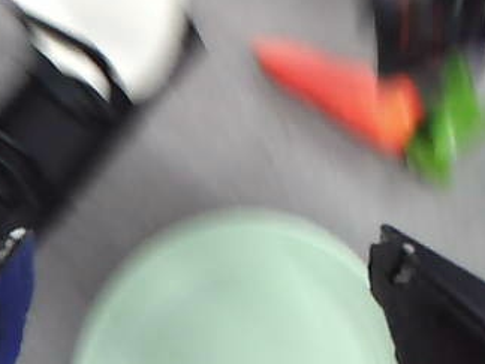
1. What two moves in the plane perpendicular to the gripper's axis would put the TCP in line with the green plate located at (234, 351) (centimetres)?
1.8 cm right, then 21.2 cm down
